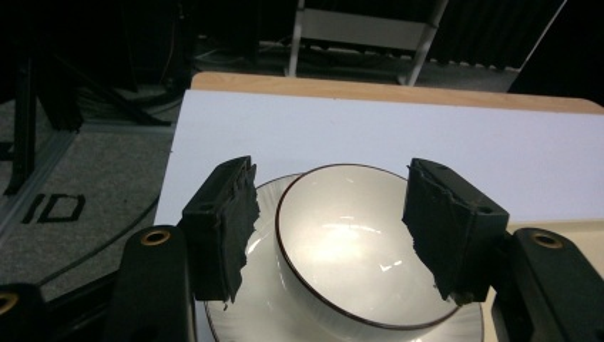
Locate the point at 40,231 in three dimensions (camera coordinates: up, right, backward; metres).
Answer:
(-0.176, -0.765, -0.896)

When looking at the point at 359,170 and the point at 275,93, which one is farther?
the point at 275,93

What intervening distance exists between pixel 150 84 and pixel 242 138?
1.289 m

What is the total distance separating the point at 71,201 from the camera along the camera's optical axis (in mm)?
987

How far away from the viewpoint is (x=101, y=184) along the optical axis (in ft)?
3.462

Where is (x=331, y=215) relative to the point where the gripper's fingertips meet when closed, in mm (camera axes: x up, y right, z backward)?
(-26, 12, -123)

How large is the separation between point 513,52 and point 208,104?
8.341 feet

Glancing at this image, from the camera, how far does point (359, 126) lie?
0.393m

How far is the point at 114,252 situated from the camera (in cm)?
88.7

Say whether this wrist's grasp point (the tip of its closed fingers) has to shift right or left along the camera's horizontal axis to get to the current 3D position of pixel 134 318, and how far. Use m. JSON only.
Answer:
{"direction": "left", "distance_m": 0.037}

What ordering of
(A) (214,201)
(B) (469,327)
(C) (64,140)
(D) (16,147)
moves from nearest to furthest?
(A) (214,201)
(B) (469,327)
(D) (16,147)
(C) (64,140)

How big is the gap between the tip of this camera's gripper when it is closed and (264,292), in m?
0.127

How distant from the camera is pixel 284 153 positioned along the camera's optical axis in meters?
0.330

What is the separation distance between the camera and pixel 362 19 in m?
1.674

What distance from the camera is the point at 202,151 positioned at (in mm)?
313

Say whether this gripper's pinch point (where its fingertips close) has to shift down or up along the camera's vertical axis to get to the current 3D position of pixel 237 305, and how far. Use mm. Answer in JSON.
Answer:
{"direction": "down", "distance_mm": 77}

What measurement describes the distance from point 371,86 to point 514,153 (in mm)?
237

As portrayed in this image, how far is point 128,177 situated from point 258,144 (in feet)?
3.138

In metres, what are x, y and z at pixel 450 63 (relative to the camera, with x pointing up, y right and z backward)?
(0.792, 1.090, -2.256)

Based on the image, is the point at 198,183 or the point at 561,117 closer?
the point at 198,183

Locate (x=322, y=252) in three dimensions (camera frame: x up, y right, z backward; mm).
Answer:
(-63, 16, -238)

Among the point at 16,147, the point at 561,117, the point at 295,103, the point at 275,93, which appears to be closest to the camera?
the point at 295,103

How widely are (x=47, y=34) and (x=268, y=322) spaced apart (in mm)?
1328

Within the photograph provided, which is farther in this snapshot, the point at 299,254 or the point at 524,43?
the point at 524,43

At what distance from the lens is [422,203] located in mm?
92

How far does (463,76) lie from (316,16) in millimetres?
1246

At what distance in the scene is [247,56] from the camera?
171.8 cm
